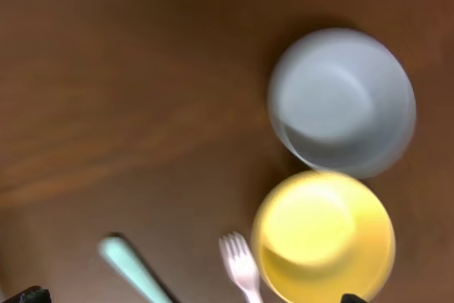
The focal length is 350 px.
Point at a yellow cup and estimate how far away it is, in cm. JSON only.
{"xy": [324, 237], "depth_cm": 34.0}
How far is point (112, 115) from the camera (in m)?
0.343
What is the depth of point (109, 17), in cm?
34.2
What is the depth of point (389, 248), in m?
0.299
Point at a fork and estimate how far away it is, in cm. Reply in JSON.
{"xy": [240, 263], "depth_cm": 34.3}
